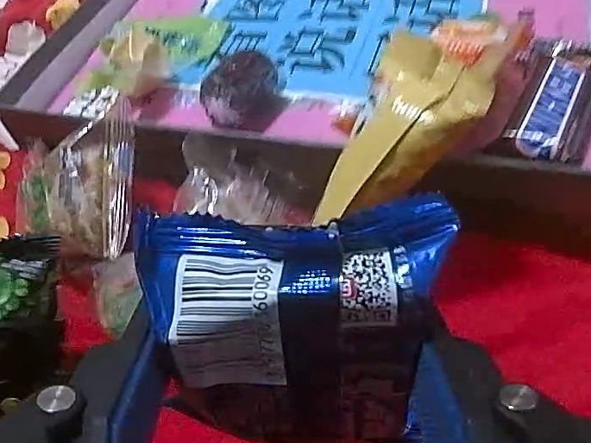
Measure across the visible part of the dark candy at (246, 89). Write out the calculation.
Physical size ≈ 3.5 cm
Opposite edges: (200, 89), (279, 89)
Size in the image = 279 - 200 = 79 px
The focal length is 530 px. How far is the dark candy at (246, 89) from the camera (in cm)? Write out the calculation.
Distance = focal length × physical size / size in the image = 530 × 3.5 / 79 = 23.5 cm
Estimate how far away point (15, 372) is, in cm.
13.7
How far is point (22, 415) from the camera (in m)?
0.069
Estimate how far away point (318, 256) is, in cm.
10.0
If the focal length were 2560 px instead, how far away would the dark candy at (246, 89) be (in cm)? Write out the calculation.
Distance = focal length × physical size / size in the image = 2560 × 3.5 / 79 = 113.4 cm
